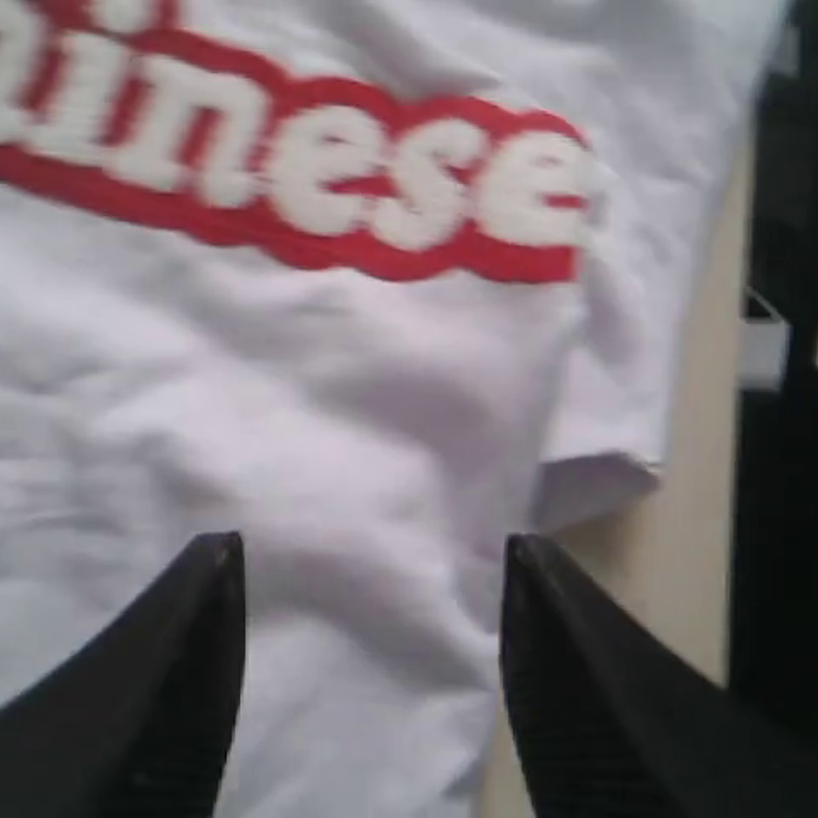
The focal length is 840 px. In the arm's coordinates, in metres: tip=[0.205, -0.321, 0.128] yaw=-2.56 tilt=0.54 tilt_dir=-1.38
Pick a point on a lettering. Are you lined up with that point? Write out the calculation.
Lettering: pixel (292, 161)
Where the gripper would land: (280, 540)
Error right in the picture ~ 0.002 m
Error up in the picture ~ 0.114 m
Picture right, in the arm's axes = (cos(yaw), sin(yaw)) = (cos(-2.56), sin(-2.56)) = (-0.836, -0.549)
Picture up, in the arm's axes = (-sin(yaw), cos(yaw)) = (0.549, -0.836)
Move = error right * picture right + error up * picture up = 0.002 * (-0.836, -0.549) + 0.114 * (0.549, -0.836) = (0.061, -0.096) m
Target = tip + move = (0.205, -0.321) + (0.061, -0.096) = (0.266, -0.417) m
Distance to move = sqrt(0.061**2 + (-0.096)**2) = 0.114 m
Lined up (within 0.02 m)? 0.114 >= 0.02, so no
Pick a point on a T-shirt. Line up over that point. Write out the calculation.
T-shirt: pixel (87, 392)
Where the gripper would land: (280, 540)
Error right in the picture ~ -0.054 m
Error up in the picture ~ 0.042 m
Picture right, in the arm's axes = (cos(yaw), sin(yaw)) = (cos(-2.56), sin(-2.56)) = (-0.836, -0.549)
Picture up, in the arm's axes = (-sin(yaw), cos(yaw)) = (0.549, -0.836)
Move = error right * picture right + error up * picture up = -0.054 * (-0.836, -0.549) + 0.042 * (0.549, -0.836) = (0.068, -0.005) m
Target = tip + move = (0.205, -0.321) + (0.068, -0.005) = (0.273, -0.326) m
Distance to move = sqrt(0.068**2 + (-0.005)**2) = 0.068 m
Lined up to begin with (within 0.02 m)? 0.068 >= 0.02, so no
